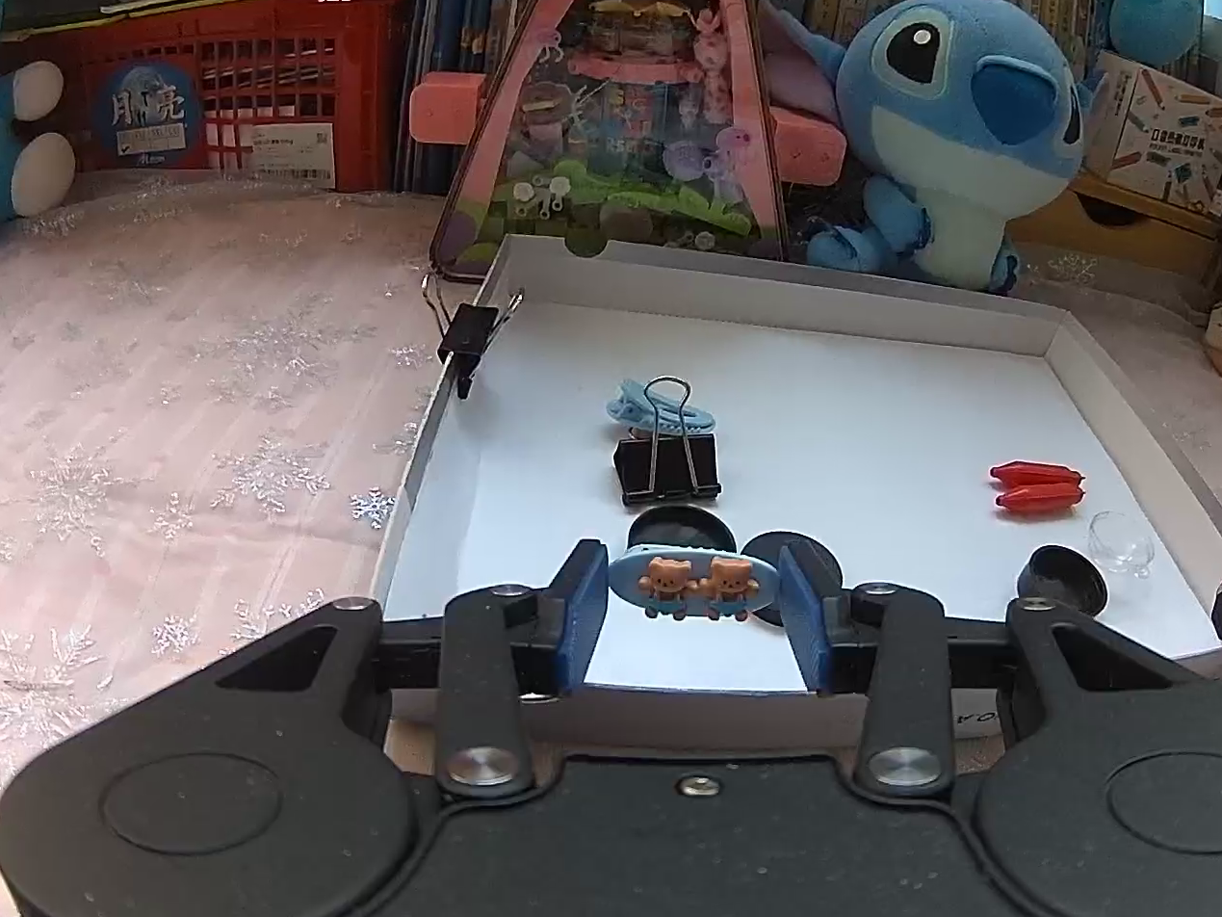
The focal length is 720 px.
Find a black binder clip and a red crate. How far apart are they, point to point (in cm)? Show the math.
Black binder clip: at (663, 466), depth ≈ 24.2 cm
Red crate: at (240, 88), depth ≈ 35.9 cm
Offset in the image plane ≈ 35.2 cm
Depth offset = 35.9 − 24.2 = 11.7 cm
Distance = √(offset in the image plane² + depth offset²) = √(35.2² + 11.7²) = 37.1 cm
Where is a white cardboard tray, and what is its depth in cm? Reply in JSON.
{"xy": [866, 406], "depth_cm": 31.3}
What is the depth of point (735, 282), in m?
0.344
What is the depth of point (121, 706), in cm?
13.4
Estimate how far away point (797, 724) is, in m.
0.163
